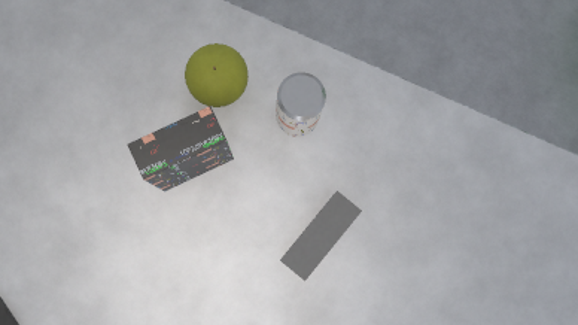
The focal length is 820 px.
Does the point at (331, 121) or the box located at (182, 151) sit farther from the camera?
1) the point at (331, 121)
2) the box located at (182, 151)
1) the point at (331, 121)
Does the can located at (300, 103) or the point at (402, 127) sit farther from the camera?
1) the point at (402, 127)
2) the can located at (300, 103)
1) the point at (402, 127)
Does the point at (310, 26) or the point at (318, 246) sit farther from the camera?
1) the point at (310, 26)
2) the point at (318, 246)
1) the point at (310, 26)
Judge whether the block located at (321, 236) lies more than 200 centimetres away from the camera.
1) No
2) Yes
1) No
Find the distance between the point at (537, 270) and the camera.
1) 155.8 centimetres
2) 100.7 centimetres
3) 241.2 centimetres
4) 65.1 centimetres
2) 100.7 centimetres
